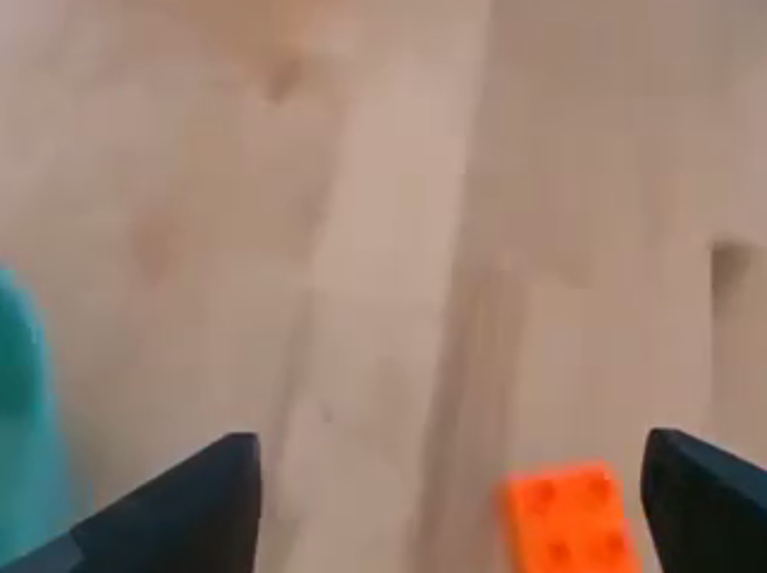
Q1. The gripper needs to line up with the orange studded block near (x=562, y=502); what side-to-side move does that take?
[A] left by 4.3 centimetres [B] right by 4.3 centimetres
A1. B

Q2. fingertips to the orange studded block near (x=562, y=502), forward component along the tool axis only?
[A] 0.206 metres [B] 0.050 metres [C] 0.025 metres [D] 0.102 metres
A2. D

